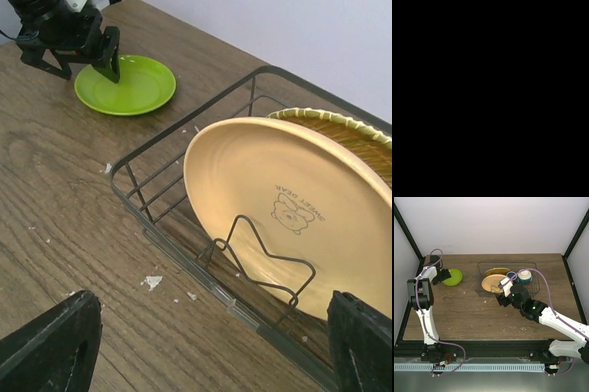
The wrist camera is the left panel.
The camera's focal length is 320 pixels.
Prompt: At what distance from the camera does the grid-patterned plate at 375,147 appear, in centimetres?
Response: 24.6 centimetres

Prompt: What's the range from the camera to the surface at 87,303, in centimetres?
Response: 8.8 centimetres

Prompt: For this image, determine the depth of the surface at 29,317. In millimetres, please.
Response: 299 millimetres

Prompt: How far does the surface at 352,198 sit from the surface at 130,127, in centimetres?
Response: 33.7 centimetres

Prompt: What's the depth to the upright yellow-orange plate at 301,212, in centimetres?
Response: 24.7 centimetres

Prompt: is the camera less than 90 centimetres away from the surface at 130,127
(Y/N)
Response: Y

